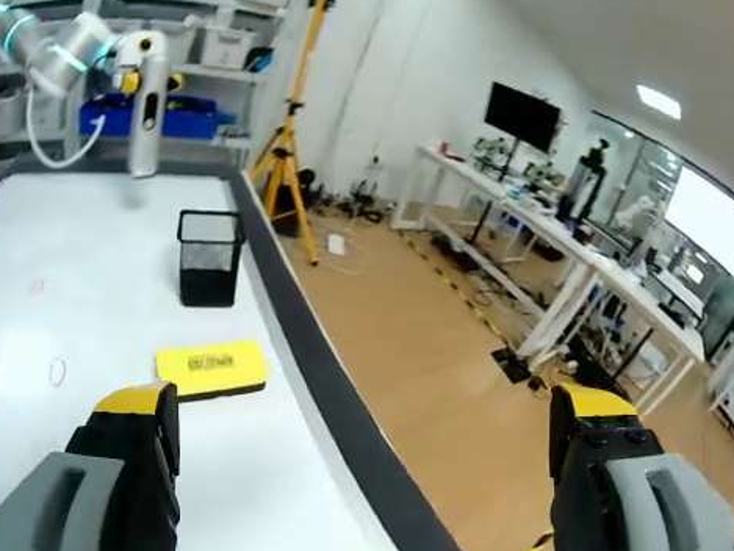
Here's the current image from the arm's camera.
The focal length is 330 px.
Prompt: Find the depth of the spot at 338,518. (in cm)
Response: 22.4 cm

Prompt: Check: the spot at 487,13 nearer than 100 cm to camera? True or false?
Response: False

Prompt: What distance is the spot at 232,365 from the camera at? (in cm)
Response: 29.3 cm

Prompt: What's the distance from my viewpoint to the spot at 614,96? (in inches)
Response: 137.0 in

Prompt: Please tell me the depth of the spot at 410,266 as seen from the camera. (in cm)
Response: 228.1 cm

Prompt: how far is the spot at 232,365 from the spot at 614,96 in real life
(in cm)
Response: 582.5 cm

